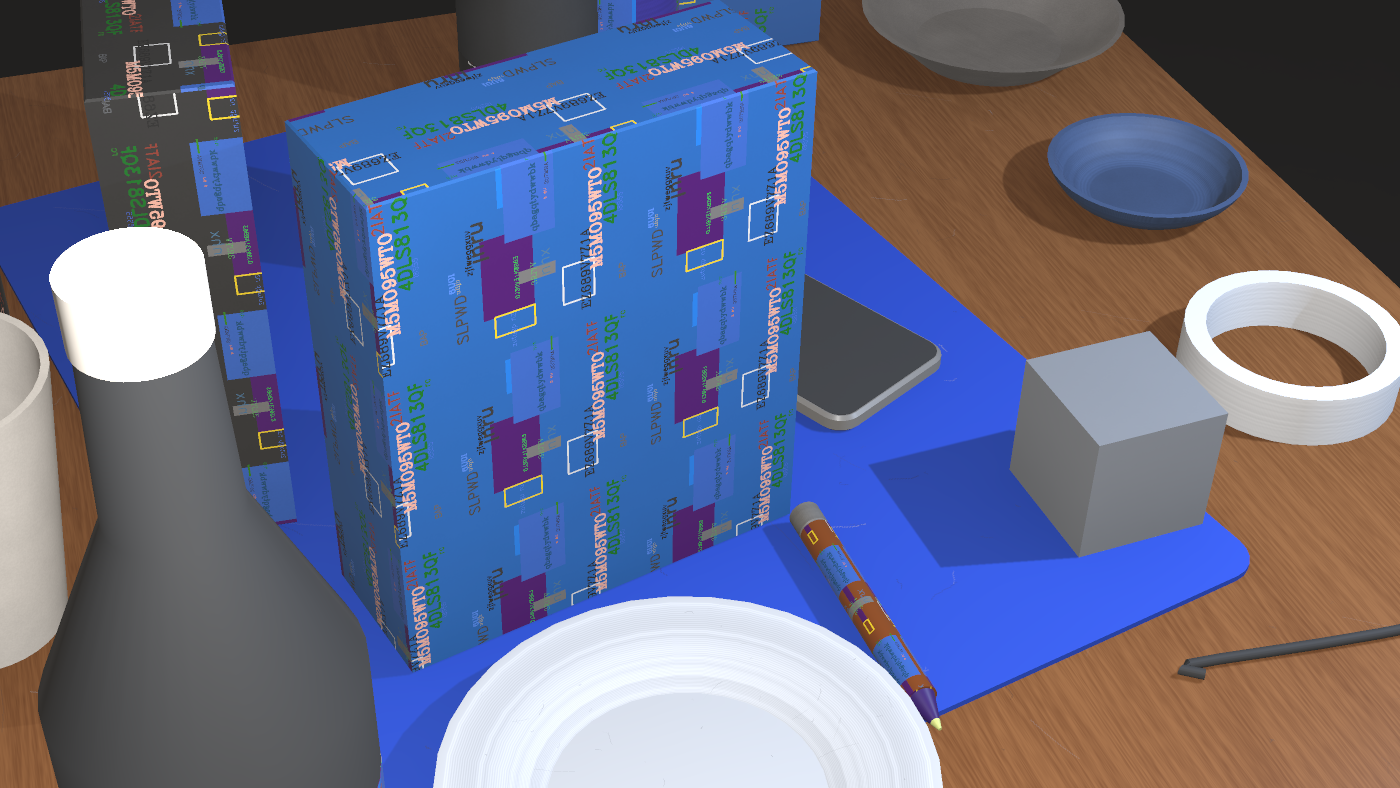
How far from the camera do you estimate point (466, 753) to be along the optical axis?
67.1 centimetres

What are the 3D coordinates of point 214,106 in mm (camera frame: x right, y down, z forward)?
(-162, -96, 664)

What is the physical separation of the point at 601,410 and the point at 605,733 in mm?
112

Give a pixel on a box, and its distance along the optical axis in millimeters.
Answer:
[556,318], 663 millimeters

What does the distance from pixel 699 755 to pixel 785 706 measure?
3.7cm

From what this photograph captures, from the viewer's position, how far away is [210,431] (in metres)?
0.413

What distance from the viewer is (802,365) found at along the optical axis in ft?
2.803

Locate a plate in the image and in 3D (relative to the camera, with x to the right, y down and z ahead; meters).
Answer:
(998, 35), at (0.166, -0.199, 1.107)

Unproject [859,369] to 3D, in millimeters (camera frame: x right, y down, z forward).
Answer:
(68, -10, 853)

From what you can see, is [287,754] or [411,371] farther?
[411,371]

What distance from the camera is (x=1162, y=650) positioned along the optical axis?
2.425 feet

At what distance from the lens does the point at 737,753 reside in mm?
687

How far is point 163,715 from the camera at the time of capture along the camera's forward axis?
17.02 inches

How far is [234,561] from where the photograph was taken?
0.430m

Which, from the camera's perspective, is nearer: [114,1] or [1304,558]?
[114,1]

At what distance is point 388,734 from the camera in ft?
2.284

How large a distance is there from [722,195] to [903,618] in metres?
0.181

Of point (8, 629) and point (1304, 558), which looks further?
point (1304, 558)

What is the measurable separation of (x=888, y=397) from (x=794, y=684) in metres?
0.177
